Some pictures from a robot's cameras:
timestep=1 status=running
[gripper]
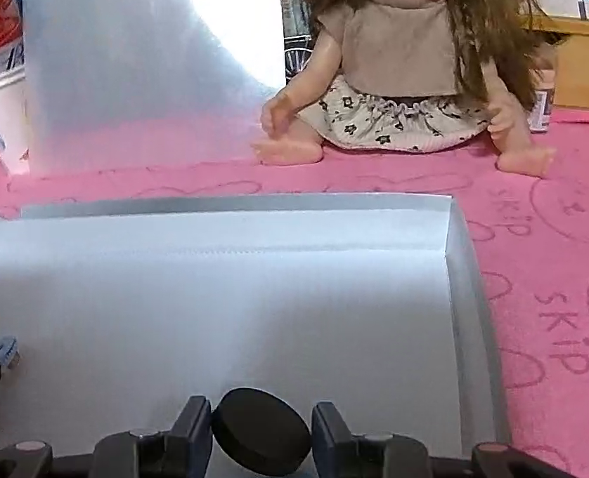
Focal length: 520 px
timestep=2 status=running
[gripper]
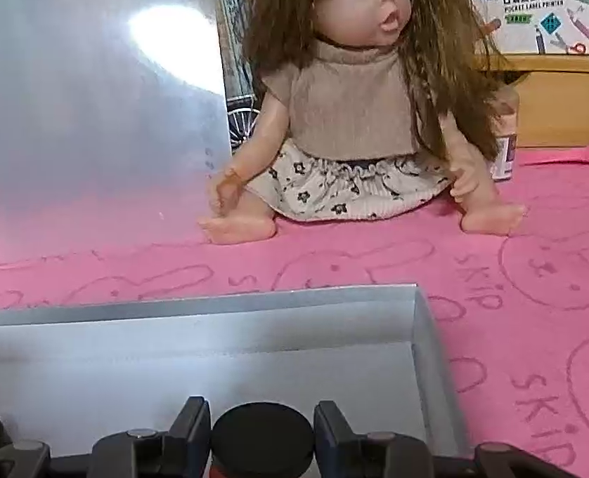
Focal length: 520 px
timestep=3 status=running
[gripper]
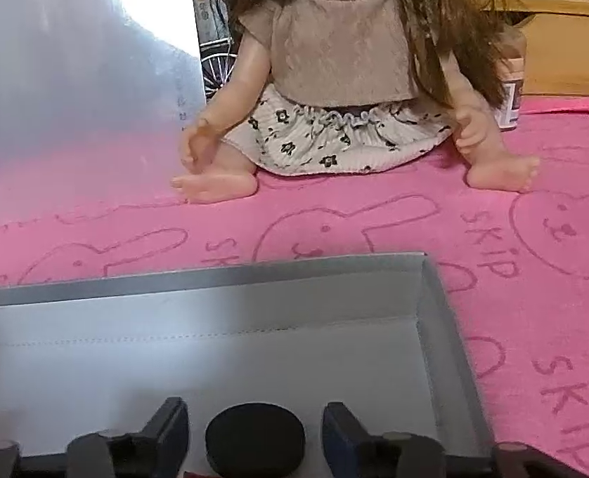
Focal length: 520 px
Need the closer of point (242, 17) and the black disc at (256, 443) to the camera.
Pretty sure it's the black disc at (256, 443).
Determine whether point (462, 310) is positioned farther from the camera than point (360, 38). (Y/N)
N
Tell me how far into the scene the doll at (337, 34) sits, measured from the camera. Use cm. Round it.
About 30 cm.
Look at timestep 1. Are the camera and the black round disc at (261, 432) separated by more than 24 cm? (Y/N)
N
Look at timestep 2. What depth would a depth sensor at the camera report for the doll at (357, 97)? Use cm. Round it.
Roughly 35 cm.
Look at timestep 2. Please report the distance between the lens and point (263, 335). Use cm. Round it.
The depth is 25 cm.
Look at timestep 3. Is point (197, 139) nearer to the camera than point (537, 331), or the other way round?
Pretty sure it's point (537, 331).
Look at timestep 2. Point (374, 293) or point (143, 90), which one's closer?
Point (374, 293), by the look of it.
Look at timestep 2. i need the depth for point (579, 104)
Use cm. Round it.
41 cm from the camera.
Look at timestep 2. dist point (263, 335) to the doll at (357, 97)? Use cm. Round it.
Straight line: 18 cm.
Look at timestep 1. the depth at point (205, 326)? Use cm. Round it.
Its depth is about 23 cm.
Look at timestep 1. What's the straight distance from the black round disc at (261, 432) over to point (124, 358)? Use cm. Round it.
12 cm
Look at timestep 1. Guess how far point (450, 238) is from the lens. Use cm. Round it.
Its depth is about 25 cm.
